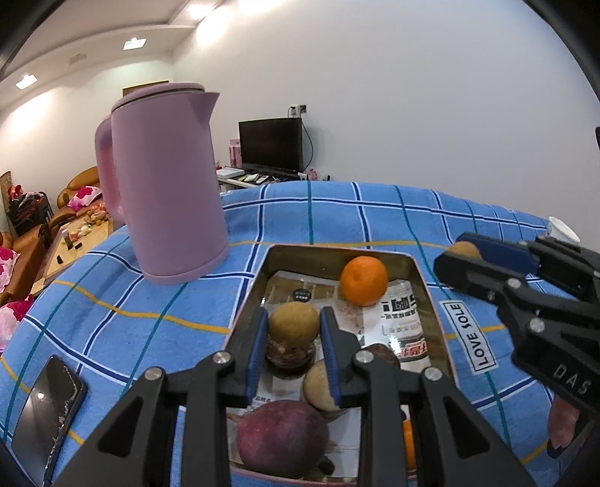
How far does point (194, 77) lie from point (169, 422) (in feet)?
12.26

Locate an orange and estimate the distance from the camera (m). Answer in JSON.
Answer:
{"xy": [364, 280], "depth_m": 0.197}

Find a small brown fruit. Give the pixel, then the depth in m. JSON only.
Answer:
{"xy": [294, 323], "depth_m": 0.108}

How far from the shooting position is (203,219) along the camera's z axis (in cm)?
24.8

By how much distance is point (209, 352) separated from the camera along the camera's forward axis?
0.553 ft

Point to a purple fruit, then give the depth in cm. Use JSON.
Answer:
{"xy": [283, 438], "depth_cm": 8.0}

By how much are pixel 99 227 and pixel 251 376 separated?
5.966 feet

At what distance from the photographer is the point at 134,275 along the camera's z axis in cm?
25.8

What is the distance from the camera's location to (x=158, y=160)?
0.606 ft

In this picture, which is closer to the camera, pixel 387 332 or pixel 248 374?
pixel 248 374

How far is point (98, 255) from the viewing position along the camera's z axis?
0.25 metres

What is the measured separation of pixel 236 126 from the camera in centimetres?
214.6

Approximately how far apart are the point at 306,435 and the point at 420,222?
34.3 cm

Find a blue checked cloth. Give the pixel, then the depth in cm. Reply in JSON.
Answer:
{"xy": [150, 300], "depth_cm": 22.1}

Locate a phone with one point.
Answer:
(49,408)

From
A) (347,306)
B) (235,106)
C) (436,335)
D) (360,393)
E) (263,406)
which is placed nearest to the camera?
(360,393)

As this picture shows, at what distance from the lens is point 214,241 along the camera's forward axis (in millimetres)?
272

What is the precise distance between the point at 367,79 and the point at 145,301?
163.0cm

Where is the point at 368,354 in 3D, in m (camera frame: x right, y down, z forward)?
(0.028, 0.037, 0.077)

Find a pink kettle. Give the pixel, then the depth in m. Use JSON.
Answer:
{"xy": [165, 180], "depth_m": 0.198}

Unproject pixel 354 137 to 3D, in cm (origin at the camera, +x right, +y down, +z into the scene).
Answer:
(41.8, -81.6, 137.7)

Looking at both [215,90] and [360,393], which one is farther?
[215,90]

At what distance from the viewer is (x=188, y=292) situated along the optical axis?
23.8 cm
